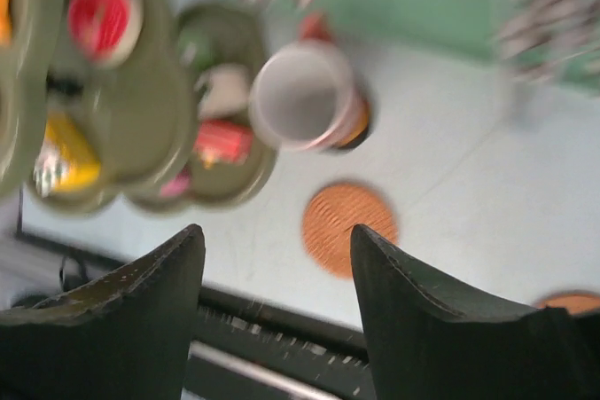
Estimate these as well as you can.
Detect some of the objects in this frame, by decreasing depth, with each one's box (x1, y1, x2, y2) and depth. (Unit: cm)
1. pink object: [160, 169, 191, 198], 46.7 cm
2. green tiered tray: [129, 4, 277, 214], 44.0 cm
3. round brown coaster: [302, 184, 398, 278], 40.1 cm
4. white mug: [250, 40, 368, 150], 33.0 cm
5. yellow toy block: [34, 114, 101, 197], 32.9 cm

